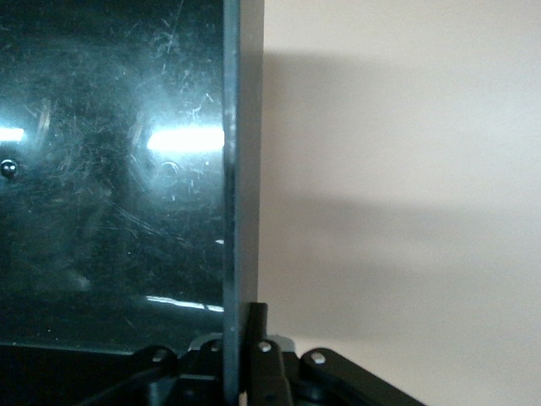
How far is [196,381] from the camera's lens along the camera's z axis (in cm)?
9.3

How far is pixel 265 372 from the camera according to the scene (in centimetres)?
9.9

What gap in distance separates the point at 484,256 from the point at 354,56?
22.3cm

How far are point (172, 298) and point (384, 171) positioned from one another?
21.0 centimetres

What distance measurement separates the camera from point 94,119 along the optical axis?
0.182 m

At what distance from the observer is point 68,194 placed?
191 millimetres

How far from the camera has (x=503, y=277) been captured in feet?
1.023

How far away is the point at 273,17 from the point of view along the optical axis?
0.277 metres

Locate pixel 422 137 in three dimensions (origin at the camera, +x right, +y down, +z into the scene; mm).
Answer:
(134, -60, 292)

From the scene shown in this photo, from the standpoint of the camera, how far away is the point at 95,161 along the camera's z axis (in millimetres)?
186

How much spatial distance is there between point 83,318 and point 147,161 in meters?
0.108

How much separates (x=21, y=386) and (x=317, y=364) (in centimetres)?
17.7

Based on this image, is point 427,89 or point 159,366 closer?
point 159,366

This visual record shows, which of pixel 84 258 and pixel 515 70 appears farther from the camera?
pixel 515 70

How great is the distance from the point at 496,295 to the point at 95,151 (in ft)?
1.193

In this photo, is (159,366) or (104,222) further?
(104,222)

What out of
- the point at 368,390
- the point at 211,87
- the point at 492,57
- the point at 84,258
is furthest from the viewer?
the point at 492,57

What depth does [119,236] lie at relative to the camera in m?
0.192

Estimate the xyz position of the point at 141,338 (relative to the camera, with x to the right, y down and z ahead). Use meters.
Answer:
(-0.080, 0.083, 0.200)

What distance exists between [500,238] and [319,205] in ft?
0.571

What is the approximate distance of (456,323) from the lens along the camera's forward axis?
12.59 inches

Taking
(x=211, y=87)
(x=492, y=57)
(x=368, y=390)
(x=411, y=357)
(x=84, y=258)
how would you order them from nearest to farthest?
(x=368, y=390)
(x=211, y=87)
(x=84, y=258)
(x=492, y=57)
(x=411, y=357)

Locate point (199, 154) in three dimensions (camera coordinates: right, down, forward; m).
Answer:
(-0.041, -0.028, 0.180)
